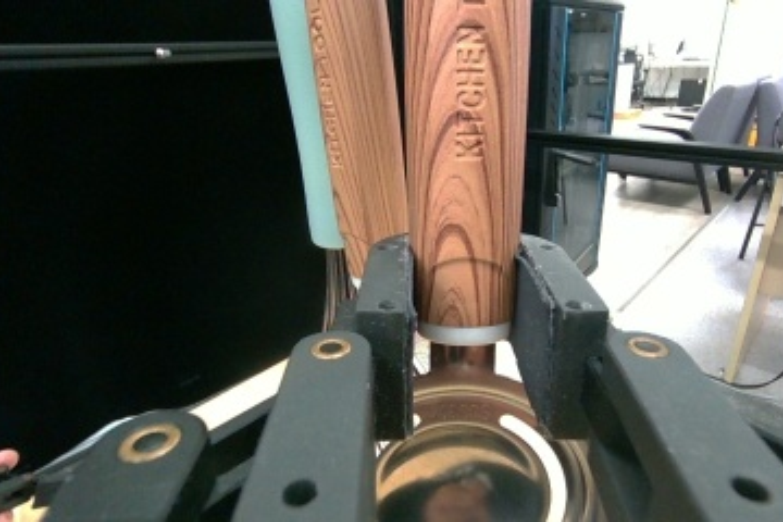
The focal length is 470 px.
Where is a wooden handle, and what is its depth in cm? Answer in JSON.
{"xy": [468, 35], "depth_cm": 8.8}
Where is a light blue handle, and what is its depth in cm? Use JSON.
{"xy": [301, 105], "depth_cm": 15.4}
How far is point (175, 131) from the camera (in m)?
1.04
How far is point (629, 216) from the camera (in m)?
2.92
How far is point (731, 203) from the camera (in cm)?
302.0
